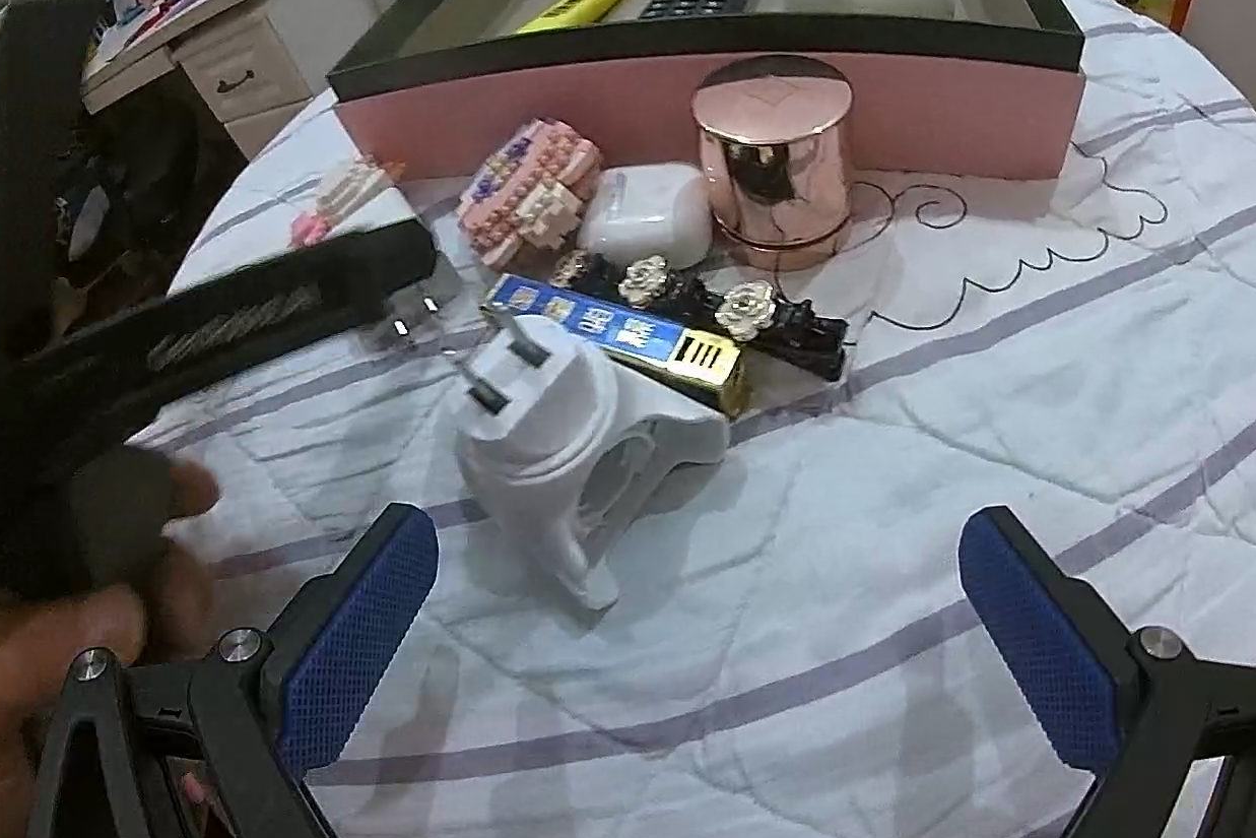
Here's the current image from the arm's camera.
* **the rose-gold canister near column 770, row 117 breadth:** 42 millimeters.
* **depth of the rose-gold canister near column 770, row 117:** 161 millimeters.
* **distance from camera to the yellow marker near column 590, row 2:** 285 millimeters.
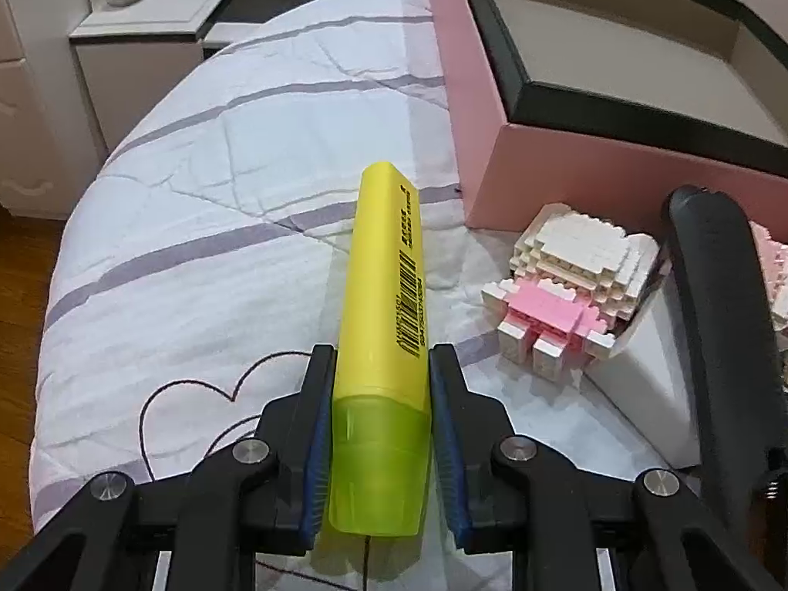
* **the yellow highlighter near column 382, row 410 breadth:** 22 millimeters.
* **depth of the yellow highlighter near column 382, row 410:** 96 millimeters.
* **distance from camera to the pink box near column 605, row 79:** 242 millimeters.
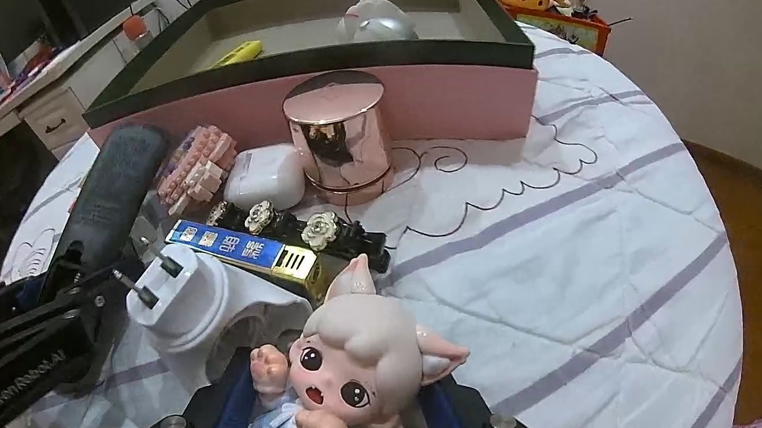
* **the rose-gold tin near column 333, row 112 breadth:** 41 millimeters.
* **depth of the doll figurine near column 359, row 362:** 88 millimeters.
* **distance from camera to the rose-gold tin near column 333, row 112:** 137 millimeters.
